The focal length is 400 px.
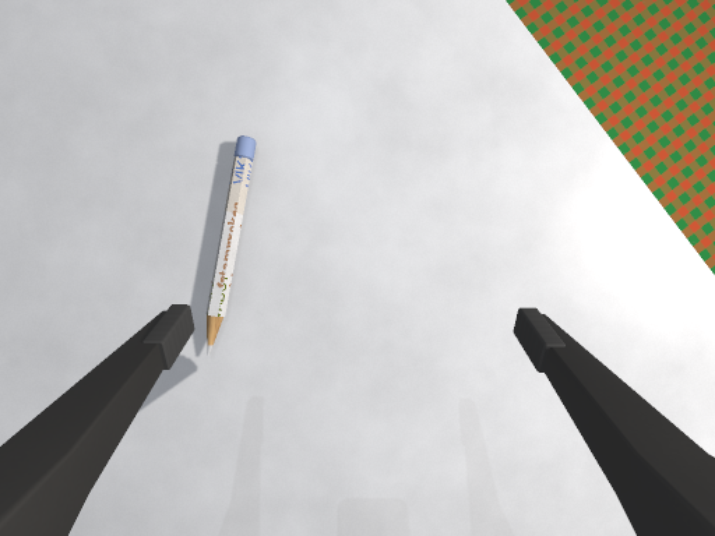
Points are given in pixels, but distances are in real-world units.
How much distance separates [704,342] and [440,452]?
0.527ft

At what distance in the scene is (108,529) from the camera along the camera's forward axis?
208 mm

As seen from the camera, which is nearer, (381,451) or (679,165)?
(381,451)

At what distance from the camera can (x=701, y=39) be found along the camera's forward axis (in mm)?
947

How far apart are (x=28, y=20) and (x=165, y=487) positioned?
26.4 cm

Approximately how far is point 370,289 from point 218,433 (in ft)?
0.367

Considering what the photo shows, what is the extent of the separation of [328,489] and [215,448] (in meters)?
0.064

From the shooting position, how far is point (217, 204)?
21.6cm

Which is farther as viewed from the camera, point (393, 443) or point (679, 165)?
point (679, 165)

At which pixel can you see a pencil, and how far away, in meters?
(229, 236), 0.206 meters

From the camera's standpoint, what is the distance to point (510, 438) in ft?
0.710

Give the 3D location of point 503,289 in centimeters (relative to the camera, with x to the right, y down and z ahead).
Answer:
(8.1, 1.2, 22.0)

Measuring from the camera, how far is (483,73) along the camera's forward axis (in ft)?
0.735

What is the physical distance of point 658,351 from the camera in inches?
8.70

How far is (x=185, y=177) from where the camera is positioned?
0.216 m

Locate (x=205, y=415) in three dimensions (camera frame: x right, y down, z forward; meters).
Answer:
(-0.081, 0.079, 0.212)

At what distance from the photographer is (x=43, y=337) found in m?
0.211

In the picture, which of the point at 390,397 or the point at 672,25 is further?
the point at 672,25
